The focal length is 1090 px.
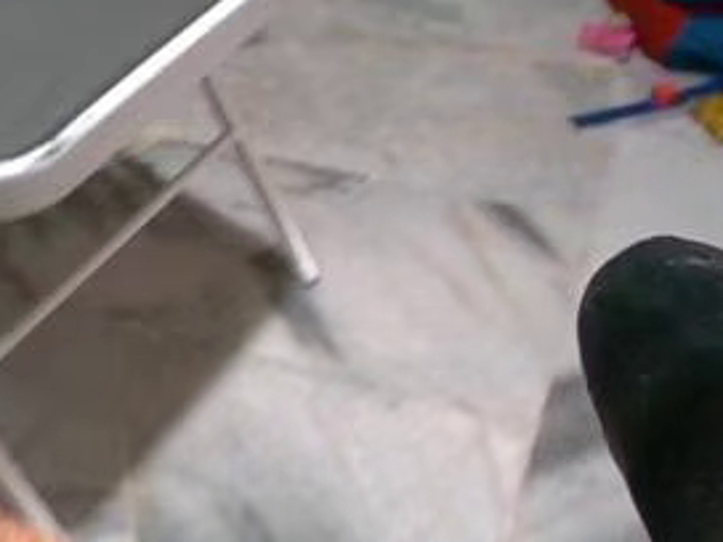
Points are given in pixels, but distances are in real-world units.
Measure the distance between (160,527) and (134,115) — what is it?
390mm

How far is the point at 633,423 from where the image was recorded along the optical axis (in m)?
0.097

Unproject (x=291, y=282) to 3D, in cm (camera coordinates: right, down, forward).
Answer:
(-7.8, 1.3, 116.7)

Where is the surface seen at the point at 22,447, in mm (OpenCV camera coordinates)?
(-318, 167, 982)

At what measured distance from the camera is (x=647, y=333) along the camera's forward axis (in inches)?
3.80

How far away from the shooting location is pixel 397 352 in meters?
1.113

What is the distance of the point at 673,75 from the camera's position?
1.492 meters

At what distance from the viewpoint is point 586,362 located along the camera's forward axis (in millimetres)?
109

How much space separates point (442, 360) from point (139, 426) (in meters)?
0.311

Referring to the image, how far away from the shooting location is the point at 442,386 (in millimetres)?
1085

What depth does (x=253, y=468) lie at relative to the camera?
99.5 centimetres

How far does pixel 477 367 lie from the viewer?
43.54 inches

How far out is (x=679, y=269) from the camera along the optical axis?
3.87 inches

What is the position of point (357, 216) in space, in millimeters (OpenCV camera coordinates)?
(-8, -62, 1252)

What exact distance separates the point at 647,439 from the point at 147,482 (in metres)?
0.922
